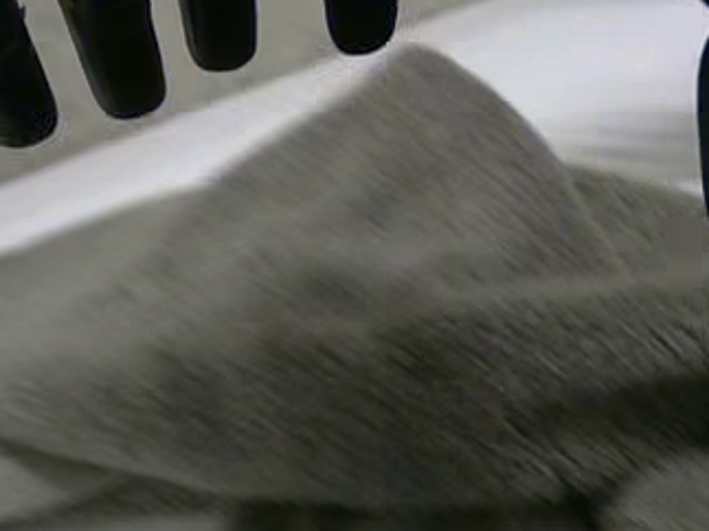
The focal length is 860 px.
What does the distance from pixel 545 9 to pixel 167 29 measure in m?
0.342

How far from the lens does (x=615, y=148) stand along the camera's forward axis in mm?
415

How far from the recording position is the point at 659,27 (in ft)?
2.039

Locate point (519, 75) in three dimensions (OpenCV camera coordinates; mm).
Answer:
(114, -130, 609)

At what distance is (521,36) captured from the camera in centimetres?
73.8

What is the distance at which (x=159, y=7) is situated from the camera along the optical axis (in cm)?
78.1

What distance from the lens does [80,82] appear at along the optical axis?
2.469 feet

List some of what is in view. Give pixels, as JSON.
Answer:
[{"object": "towel", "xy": [345, 402]}]

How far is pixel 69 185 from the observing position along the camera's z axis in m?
0.674

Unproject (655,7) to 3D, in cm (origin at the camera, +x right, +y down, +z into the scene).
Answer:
(23.7, -20.2, 69.3)

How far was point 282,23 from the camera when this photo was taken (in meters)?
0.857

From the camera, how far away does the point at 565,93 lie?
534 millimetres
